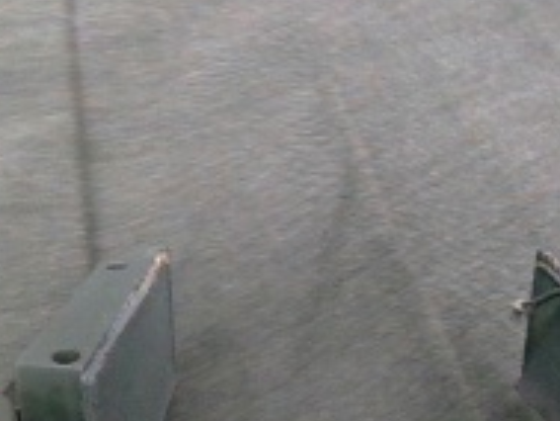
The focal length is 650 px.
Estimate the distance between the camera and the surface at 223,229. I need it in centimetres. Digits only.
12.7
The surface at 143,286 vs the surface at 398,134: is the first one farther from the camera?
No
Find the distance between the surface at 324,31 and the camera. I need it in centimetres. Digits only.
16.1
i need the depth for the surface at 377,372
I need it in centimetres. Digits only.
11.2
